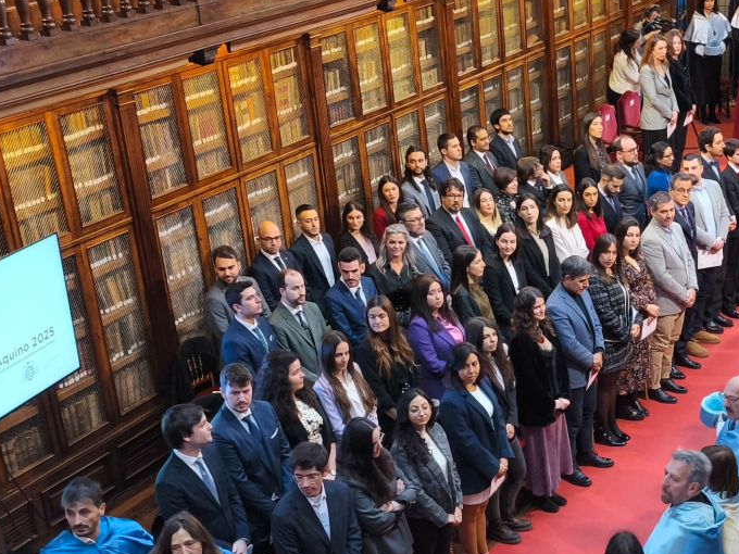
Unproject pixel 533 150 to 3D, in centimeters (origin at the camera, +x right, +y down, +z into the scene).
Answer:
(185, -142, 1453)

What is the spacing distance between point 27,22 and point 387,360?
2810mm

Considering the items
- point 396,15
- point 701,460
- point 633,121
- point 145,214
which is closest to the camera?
point 701,460

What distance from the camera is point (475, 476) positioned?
7.39 metres

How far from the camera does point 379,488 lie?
6371 mm

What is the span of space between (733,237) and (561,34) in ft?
14.7

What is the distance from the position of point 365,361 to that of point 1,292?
210 cm

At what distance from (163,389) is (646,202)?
4.28m

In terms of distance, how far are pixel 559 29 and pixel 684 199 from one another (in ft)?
17.1

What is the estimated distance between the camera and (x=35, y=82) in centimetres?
802

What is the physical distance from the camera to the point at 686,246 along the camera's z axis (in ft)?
32.2

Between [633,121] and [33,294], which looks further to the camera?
[633,121]

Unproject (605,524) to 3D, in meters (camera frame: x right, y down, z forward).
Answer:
(1.57, 1.65, 8.37)

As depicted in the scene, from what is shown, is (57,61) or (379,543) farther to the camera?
(57,61)

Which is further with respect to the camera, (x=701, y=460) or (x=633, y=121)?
(x=633, y=121)

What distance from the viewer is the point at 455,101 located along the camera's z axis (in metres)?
13.0

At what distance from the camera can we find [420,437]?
6772 mm

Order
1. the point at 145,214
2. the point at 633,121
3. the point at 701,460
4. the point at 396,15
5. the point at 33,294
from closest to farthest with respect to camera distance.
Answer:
the point at 701,460
the point at 33,294
the point at 145,214
the point at 396,15
the point at 633,121

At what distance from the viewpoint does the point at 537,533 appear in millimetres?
8338

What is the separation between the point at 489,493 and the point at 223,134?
3994 mm

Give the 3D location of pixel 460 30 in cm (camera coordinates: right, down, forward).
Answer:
(94, -245, 1316)

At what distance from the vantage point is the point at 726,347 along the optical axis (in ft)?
36.3

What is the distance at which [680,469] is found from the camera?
553 cm
